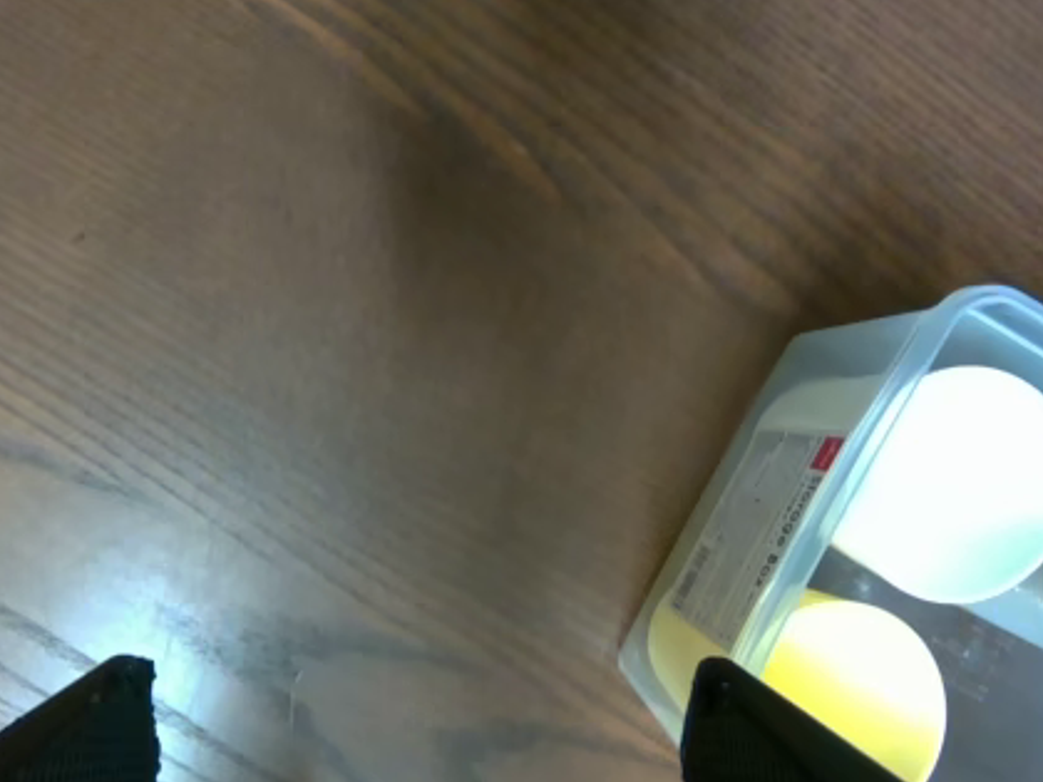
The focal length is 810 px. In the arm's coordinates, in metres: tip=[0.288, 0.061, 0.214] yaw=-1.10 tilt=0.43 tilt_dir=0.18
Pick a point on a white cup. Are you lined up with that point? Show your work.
White cup: at (957, 512)
Spot straight below the gripper: (330, 477)
Gap right in the image ≈ 0.195 m
Gap up in the image ≈ -0.003 m
Image right, in the arm's axes = (cos(yaw), sin(yaw)) = (cos(-1.10), sin(-1.10)) = (0.454, -0.891)
Image up, in the arm's axes = (-sin(yaw), cos(yaw)) = (0.891, 0.454)
Move = gap right × image right + gap up × image up = 0.195 × (0.454, -0.891) + (-0.003) × (0.891, 0.454) = (0.086, -0.175) m
Goal = tip + move = (0.288, 0.061) + (0.086, -0.175) = (0.374, -0.114) m
Distance to move = √(0.086² + (-0.175)²) = 0.195 m
Lined up (within 0.02 m)? 0.195 ≥ 0.02, so no
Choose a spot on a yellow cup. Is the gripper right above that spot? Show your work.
Yellow cup: at (853, 666)
Spot straight below the gripper: (330, 477)
Gap right in the image ≈ 0.163 m
Gap up in the image ≈ -0.053 m
Image right, in the arm's axes = (cos(yaw), sin(yaw)) = (cos(-1.10), sin(-1.10)) = (0.454, -0.891)
Image up, in the arm's axes = (-sin(yaw), cos(yaw)) = (0.891, 0.454)
Move = gap right × image right + gap up × image up = 0.163 × (0.454, -0.891) + (-0.053) × (0.891, 0.454) = (0.027, -0.169) m
Goal = tip + move = (0.288, 0.061) + (0.027, -0.169) = (0.315, -0.108) m
Distance to move = √(0.027² + (-0.169)²) = 0.171 m
Lined up (within 0.02 m)? 0.171 ≥ 0.02, so no
